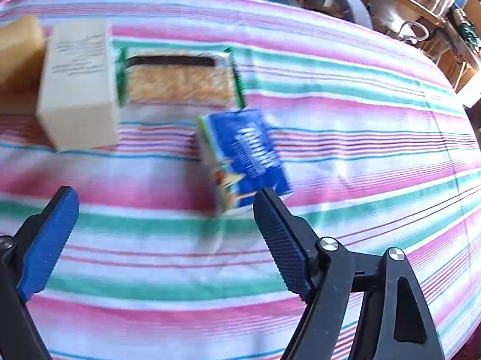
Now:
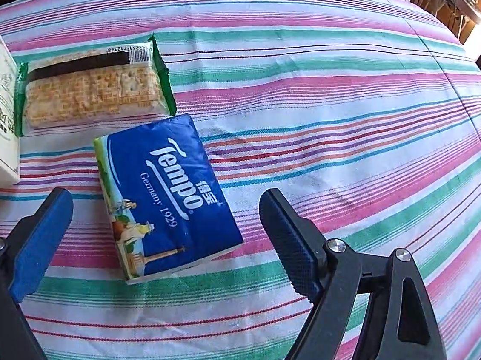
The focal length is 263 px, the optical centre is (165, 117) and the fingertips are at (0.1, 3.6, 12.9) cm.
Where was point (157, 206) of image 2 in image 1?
[244, 164]
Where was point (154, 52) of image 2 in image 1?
[231, 62]
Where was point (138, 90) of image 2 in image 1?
[221, 87]
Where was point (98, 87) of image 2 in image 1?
[192, 80]
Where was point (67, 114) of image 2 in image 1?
[166, 96]
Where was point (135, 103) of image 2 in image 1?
[218, 96]
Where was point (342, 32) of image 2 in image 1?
[356, 67]
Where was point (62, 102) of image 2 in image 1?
[163, 86]
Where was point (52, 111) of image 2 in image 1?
[154, 92]
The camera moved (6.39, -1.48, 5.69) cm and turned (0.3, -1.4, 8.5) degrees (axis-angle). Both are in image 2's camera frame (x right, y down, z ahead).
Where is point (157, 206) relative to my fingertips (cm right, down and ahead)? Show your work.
Same point in image 1: (244, 164)
Lens distortion: small
Corrected for the turn = (244, 164) rotated by (-0.3, 1.4, -8.5) degrees = (257, 153)
Disparity in x = 257 - 157 = 100 px
Pixels from centre = 257 - 165 = 92 px
Depth = (focal length * move right - pixels from centre * move ahead) / disparity = (263 * 6.39 - 92 * 5.69) / 100 = (1680.57 - 523.48) / 100 = 1157.09 / 100 = 11.6 cm
Right of the camera ~ -0.4 cm
Down from the camera ~ 4.1 cm
From the fingertips = (right, down, depth) - fingertips = (-0.4, 4.1, 11.6) - (0.1, 3.6, 12.9) = (-0.5, 0.5, -1.3) cm
Between the fingers? yes
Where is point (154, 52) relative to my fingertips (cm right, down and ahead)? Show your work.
Same point in image 1: (231, 62)
Lens distortion: small
Corrected for the turn = (231, 62) rotated by (-0.3, 1.4, -8.5) degrees = (229, 53)
Disparity in x = 229 - 154 = 75 px
Pixels from centre = 229 - 165 = 64 px
Depth = (focal length * move right - pixels from centre * move ahead) / disparity = (263 * 6.39 - 64 * 5.69) / 75 = (1680.57 - 364.16) / 75 = 1316.41 / 75 = 17.6 cm
Right of the camera = (x - centre x) * depth / focal length = (154 - 165) * 17.6 / 263 = -0.7 cm
Down from the camera = (y - centre y) * depth / focal length = (52 - 117) * 17.6 / 263 = -4.3 cm
From the fingertips = (right, down, depth) - fingertips = (-0.7, -4.3, 17.6) - (0.1, 3.6, 12.9) = (-0.8, -7.9, 4.7) cm
Between the fingers? no
